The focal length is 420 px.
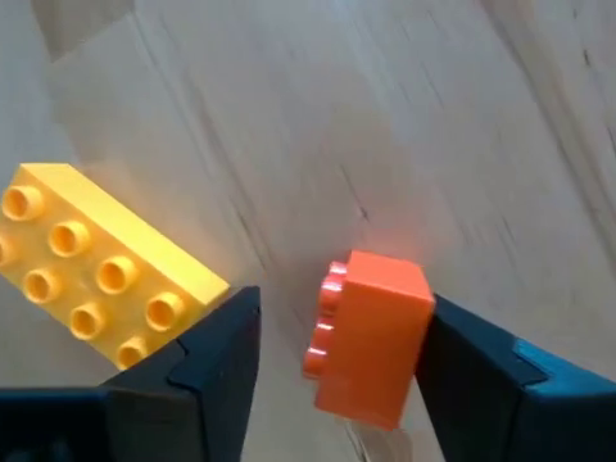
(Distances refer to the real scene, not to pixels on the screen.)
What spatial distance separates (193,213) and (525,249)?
0.094 meters

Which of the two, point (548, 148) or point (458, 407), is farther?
point (548, 148)

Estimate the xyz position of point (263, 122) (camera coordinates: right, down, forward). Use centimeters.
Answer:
(-1.3, -3.1, 11.8)

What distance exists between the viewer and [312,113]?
0.379 feet

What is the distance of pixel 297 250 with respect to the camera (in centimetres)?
12.1

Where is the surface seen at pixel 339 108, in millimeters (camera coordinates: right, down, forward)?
(9, -33, 114)

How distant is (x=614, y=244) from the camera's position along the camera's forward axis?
0.109 meters

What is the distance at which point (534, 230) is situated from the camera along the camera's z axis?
0.111 metres

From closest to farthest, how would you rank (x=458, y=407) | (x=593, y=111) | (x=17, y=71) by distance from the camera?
(x=458, y=407) < (x=593, y=111) < (x=17, y=71)

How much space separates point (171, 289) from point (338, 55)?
0.251 feet

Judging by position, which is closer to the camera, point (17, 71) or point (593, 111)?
point (593, 111)

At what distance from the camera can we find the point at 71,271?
0.110 m

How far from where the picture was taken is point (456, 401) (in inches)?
3.09

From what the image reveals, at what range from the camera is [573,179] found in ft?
0.354

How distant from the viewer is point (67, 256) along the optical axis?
0.106 meters

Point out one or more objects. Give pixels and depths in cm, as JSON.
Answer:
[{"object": "yellow block", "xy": [99, 282], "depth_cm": 10.6}, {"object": "orange block", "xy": [374, 335], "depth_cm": 9.3}]

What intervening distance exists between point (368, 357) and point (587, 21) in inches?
3.82

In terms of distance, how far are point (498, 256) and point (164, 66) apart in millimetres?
108
